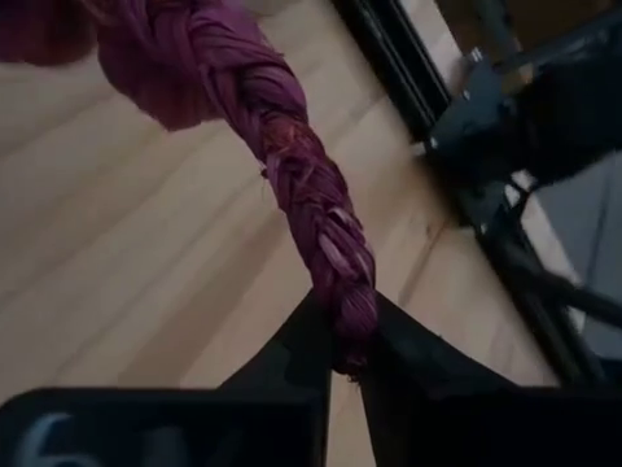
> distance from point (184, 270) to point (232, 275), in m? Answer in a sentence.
The 3D distance between point (184, 270) and point (232, 275) comes to 0.031 m.
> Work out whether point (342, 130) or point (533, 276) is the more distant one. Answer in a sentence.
Seen from the camera, of point (342, 130) and point (533, 276) the further one is point (533, 276).
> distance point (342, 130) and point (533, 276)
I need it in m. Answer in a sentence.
Measured in 3D, the distance from point (342, 130) to point (533, 276) is 0.282 m.
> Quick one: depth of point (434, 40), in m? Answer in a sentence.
The distance from the camera to point (434, 40) is 0.477 m.
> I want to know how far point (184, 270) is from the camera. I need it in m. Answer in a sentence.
Point (184, 270) has a depth from the camera of 0.239 m.
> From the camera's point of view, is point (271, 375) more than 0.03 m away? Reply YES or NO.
YES
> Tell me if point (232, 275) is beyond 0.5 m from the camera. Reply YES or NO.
NO
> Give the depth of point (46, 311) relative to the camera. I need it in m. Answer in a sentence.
From where the picture was taken, point (46, 311) is about 0.190 m away.
